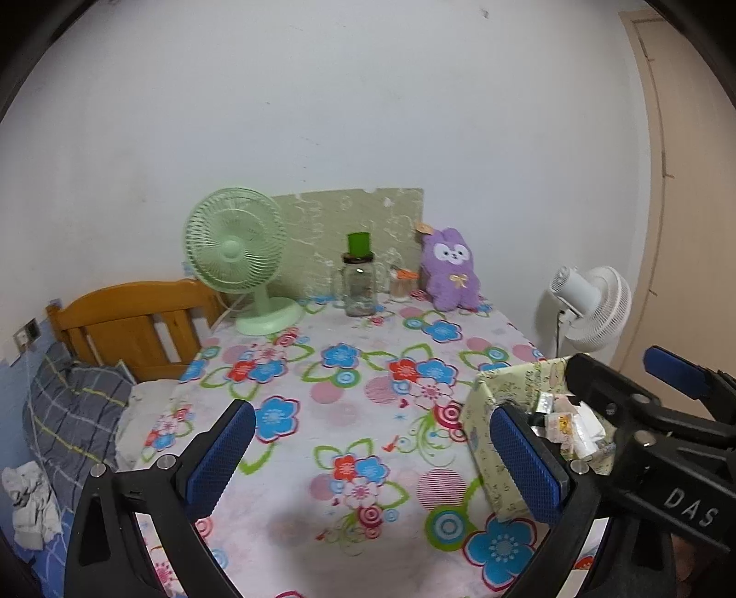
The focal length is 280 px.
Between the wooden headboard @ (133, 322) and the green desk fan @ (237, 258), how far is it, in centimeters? 58.2 cm
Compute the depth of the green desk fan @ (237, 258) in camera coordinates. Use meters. 0.466 m
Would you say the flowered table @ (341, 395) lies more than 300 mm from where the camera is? yep
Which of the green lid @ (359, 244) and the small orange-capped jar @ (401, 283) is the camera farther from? the small orange-capped jar
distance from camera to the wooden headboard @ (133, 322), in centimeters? 67.7 cm
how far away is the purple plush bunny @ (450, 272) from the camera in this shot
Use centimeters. 64.1 cm
